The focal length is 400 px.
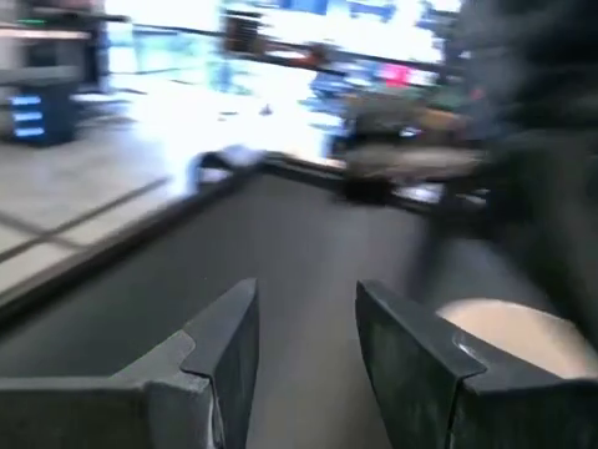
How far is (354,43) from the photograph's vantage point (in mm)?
3105

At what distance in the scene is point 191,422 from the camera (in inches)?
1.90

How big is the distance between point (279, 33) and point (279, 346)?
319.1 cm

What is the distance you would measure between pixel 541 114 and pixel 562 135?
0.046 ft

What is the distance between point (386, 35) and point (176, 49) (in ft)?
5.603

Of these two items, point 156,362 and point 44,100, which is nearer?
point 156,362

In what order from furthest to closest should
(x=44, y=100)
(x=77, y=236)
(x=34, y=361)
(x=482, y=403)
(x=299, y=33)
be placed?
(x=299, y=33)
(x=44, y=100)
(x=77, y=236)
(x=34, y=361)
(x=482, y=403)

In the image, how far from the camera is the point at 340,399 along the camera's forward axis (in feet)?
1.071

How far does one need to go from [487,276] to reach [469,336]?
54.0cm

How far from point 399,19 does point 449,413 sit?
11.145ft

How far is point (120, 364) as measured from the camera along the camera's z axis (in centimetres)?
31.8

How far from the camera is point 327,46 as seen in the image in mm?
3130

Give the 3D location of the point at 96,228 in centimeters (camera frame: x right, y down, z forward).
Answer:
(-80.6, 1.8, 154.7)

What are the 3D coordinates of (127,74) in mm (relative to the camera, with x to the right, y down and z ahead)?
(-1396, -1221, 3188)

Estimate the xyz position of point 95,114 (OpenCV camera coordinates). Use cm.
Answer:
(-145.1, -78.4, 276.9)

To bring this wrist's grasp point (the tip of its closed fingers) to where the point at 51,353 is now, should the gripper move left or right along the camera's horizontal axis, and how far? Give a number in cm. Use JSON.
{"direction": "left", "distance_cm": 20.6}

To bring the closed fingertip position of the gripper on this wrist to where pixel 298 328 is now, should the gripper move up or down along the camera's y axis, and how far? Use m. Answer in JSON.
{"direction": "down", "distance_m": 0.083}

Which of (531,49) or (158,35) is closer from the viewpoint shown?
(531,49)

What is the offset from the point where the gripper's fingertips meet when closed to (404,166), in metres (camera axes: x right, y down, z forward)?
(0.046, -0.047, 0.082)

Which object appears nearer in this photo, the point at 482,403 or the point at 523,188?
the point at 482,403

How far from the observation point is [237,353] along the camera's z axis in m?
0.073

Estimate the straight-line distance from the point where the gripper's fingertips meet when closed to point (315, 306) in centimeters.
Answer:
33.3

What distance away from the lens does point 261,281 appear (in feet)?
1.517

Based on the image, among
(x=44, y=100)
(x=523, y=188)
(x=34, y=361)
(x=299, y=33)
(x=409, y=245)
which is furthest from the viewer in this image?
(x=299, y=33)

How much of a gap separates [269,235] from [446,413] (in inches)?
19.99

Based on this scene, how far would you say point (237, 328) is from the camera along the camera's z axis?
74 mm

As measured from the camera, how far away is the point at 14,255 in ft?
4.261
